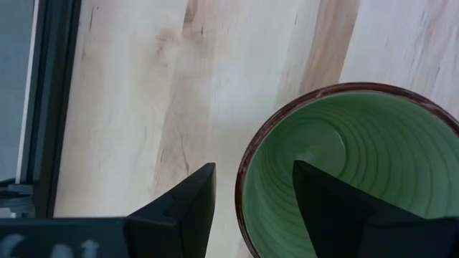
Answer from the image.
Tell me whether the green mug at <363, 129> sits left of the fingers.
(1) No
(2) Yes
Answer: (1)
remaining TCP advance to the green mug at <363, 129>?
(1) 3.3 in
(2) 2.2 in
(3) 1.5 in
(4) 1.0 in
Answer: (3)
